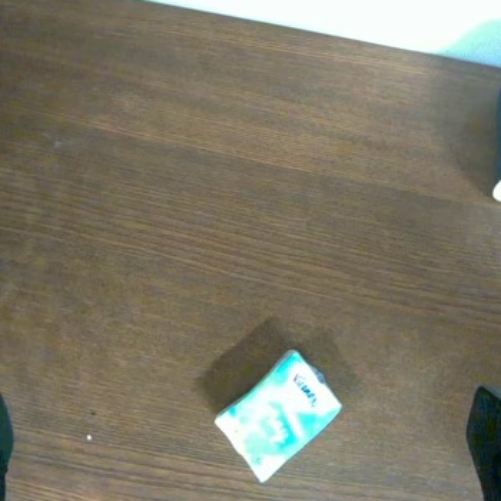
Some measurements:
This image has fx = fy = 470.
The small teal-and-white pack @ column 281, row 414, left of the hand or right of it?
right
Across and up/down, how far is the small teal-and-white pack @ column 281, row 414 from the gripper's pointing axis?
right: 1.0 in and down: 6.6 in
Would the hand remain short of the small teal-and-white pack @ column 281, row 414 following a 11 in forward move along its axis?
no
